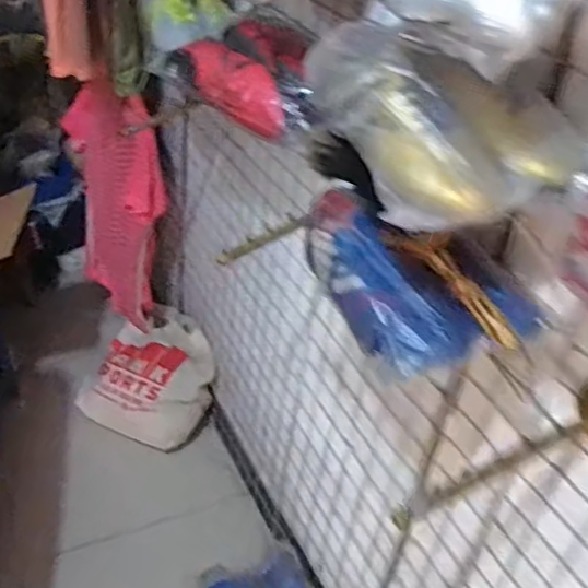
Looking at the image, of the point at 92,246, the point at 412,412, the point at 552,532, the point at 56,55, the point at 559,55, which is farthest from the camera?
the point at 92,246

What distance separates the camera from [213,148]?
148.3 centimetres

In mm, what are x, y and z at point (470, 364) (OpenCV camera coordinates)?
(219, 85, 936)

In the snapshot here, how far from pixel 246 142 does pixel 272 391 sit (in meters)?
0.551

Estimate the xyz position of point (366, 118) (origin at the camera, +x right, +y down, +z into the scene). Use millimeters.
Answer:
(65, -164, 630)

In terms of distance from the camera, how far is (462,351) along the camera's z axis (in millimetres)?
686

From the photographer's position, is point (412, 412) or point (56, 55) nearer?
point (412, 412)

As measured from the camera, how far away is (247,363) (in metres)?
1.606

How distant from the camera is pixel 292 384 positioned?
1444mm

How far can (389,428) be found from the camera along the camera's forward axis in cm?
113.5

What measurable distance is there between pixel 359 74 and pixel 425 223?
0.159 m

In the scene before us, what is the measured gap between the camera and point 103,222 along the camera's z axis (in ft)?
6.316

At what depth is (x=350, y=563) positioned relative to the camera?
139.5 centimetres

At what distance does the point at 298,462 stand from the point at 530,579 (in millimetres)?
604

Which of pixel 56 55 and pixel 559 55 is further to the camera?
pixel 56 55

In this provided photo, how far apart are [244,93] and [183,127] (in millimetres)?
712

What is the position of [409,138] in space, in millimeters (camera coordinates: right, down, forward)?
(96, -135, 591)

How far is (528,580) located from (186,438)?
3.552ft

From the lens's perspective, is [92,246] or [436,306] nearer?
[436,306]

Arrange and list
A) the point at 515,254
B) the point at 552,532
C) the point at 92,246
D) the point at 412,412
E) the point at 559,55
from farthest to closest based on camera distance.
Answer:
1. the point at 92,246
2. the point at 412,412
3. the point at 552,532
4. the point at 515,254
5. the point at 559,55

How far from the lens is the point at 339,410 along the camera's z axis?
128.6cm

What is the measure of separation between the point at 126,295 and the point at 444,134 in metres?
1.403

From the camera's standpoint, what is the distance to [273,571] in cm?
155.0
